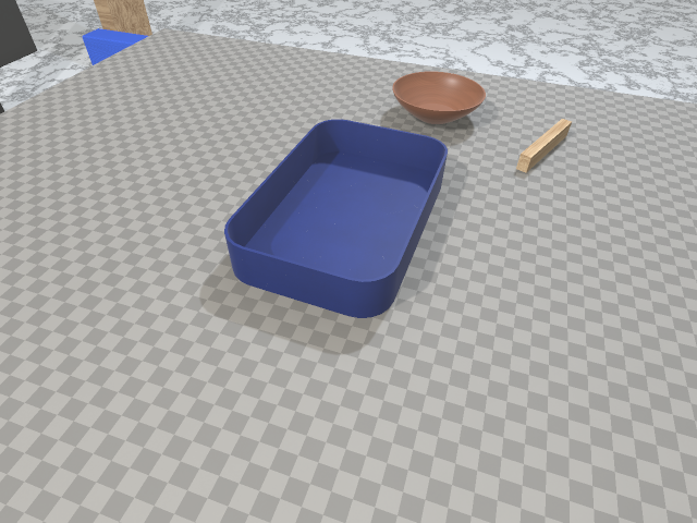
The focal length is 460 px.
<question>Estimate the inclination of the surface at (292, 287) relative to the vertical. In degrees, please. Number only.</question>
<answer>0</answer>
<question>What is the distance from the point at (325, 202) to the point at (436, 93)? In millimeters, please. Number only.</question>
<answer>197</answer>
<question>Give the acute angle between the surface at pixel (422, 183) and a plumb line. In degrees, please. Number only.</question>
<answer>90</answer>
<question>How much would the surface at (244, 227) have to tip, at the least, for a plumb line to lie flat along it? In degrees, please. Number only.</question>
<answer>0</answer>
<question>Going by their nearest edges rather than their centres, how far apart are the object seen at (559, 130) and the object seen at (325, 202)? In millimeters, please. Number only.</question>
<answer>67</answer>
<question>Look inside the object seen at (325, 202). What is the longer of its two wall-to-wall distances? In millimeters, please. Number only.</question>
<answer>159</answer>
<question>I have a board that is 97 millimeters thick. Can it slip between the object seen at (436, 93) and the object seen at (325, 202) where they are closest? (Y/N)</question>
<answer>N</answer>
